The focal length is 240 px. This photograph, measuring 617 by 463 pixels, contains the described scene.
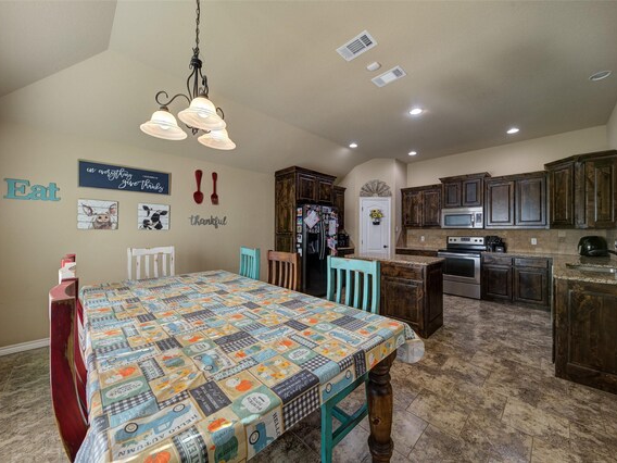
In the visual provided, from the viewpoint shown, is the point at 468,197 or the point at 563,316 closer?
the point at 563,316

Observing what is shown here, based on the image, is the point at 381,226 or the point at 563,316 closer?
the point at 563,316

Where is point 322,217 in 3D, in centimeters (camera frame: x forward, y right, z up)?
(469, 29, 26)

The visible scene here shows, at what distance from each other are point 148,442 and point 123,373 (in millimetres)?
383

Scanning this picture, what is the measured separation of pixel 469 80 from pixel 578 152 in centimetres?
285

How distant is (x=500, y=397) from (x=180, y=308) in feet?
7.80

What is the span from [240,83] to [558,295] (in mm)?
3688

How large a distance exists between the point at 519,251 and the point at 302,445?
4845mm

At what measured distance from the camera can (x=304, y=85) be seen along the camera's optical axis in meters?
2.74

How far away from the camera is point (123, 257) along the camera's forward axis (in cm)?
319

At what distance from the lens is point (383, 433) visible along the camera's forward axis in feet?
3.71

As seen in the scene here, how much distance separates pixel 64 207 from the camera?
2851mm

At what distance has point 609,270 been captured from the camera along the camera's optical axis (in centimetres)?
214

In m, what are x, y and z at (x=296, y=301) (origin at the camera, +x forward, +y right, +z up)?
(1.56, -0.07, -0.45)

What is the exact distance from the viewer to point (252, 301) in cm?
159

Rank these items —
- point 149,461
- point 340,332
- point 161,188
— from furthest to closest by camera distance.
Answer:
point 161,188
point 340,332
point 149,461

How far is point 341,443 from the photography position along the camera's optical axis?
1.46 m

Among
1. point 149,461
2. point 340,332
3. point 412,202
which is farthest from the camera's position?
point 412,202

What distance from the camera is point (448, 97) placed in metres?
2.86

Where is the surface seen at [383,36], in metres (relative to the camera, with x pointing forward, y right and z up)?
(1.99, 0.64, 1.62)

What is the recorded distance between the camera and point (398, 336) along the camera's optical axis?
44.0 inches

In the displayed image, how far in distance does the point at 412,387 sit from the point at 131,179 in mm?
3864

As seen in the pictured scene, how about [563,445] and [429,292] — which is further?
[429,292]
